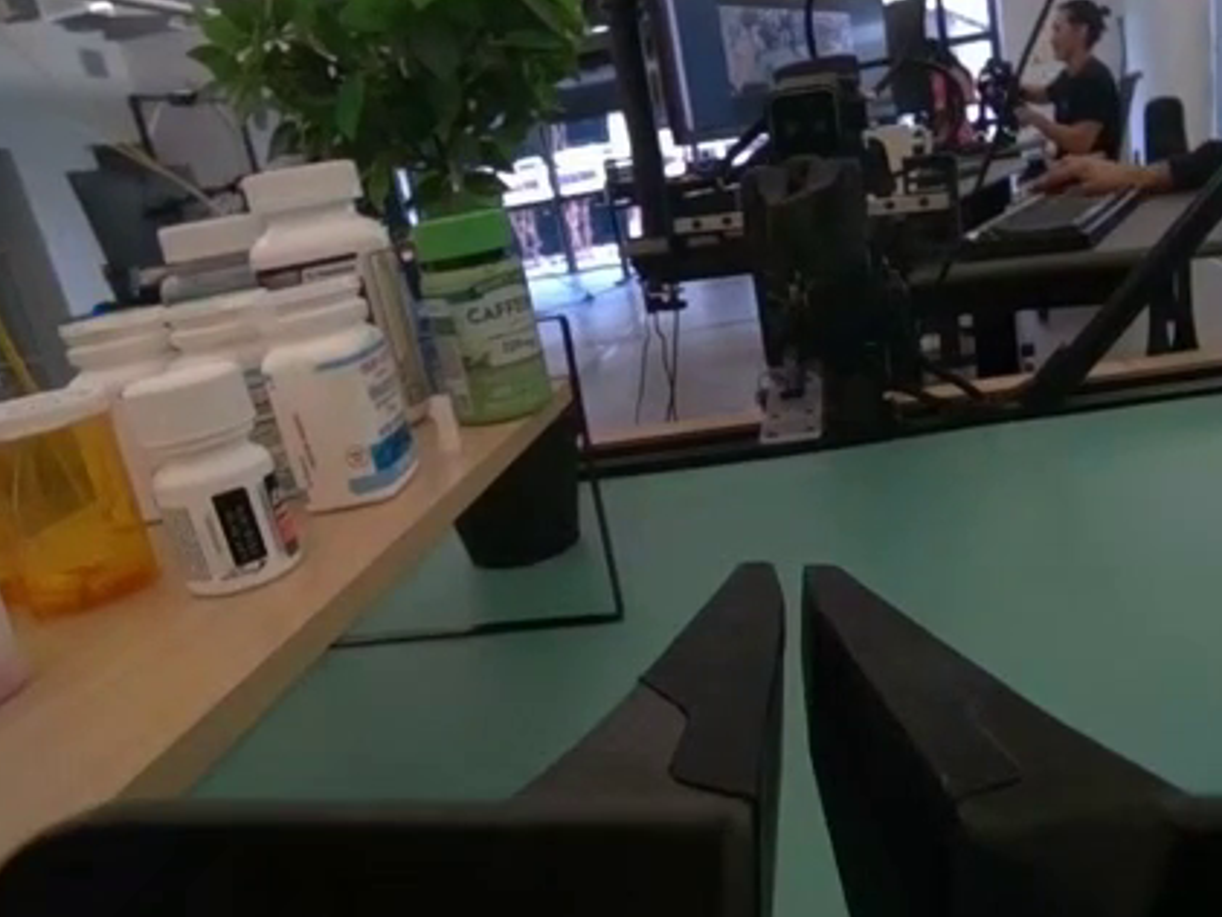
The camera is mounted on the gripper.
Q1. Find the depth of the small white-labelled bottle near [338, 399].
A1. 33.7 cm

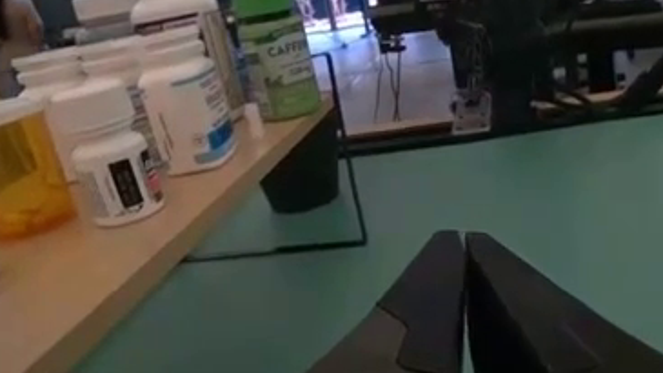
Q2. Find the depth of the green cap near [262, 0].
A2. 41.7 cm

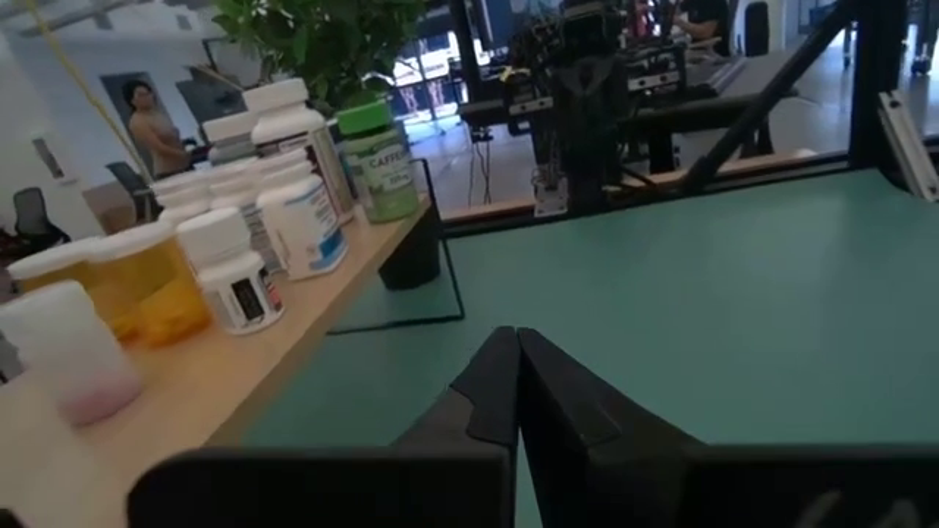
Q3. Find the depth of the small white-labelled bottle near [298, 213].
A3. 30.7 cm

